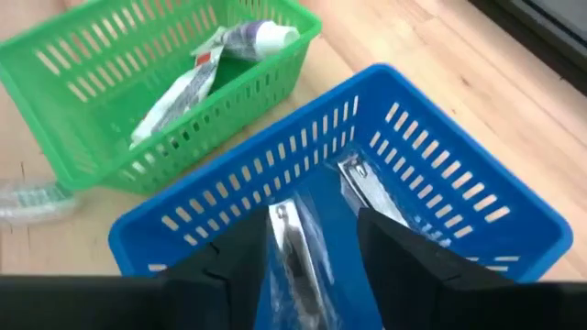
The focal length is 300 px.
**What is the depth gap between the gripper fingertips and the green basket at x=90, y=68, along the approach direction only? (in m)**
The along-axis distance from the fingertips to the green basket at x=90, y=68 works out to 0.109 m.

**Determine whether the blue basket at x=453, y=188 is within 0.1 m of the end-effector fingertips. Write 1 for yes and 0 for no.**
1

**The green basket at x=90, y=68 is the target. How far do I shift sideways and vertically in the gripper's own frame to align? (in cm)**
In gripper coordinates, pointing the fingers straight at the green basket at x=90, y=68 calls for a shift of 14.3 cm to the left and 4.8 cm up.

